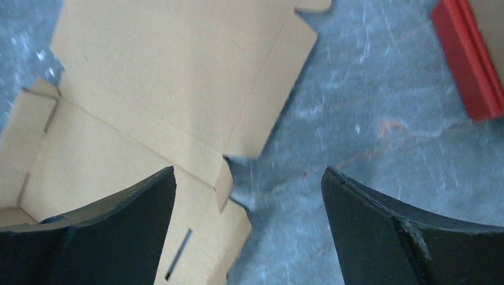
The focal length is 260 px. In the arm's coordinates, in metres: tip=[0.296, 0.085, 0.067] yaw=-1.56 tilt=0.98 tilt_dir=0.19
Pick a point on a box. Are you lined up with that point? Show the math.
Box: at (182, 67)
Spot straight below the gripper: (268, 168)
Offset right in the image ≈ -0.078 m
Offset up in the image ≈ 0.090 m
Image right, in the arm's axes = (cos(yaw), sin(yaw)) = (cos(-1.56), sin(-1.56)) = (0.011, -1.000)
Image up, in the arm's axes = (-sin(yaw), cos(yaw)) = (1.000, 0.011)
Move = offset right × image right + offset up × image up = -0.078 × (0.011, -1.000) + 0.090 × (1.000, 0.011) = (0.089, 0.079) m
Target = tip + move = (0.296, 0.085) + (0.089, 0.079) = (0.385, 0.164) m
Length of the move = √(0.089² + 0.079²) = 0.119 m
Lined up (within 0.02 m)? 0.119 ≥ 0.02, so no
